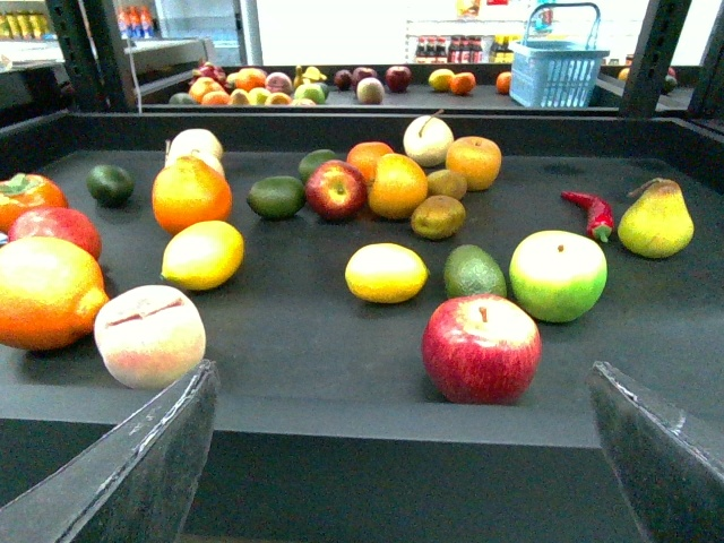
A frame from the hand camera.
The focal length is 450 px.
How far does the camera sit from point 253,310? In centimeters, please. 45 cm
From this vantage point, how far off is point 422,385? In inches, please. 14 in
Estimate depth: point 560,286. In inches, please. 16 in
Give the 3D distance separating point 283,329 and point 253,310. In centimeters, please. 5 cm
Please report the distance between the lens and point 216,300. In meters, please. 0.46 m
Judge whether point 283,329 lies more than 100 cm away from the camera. no
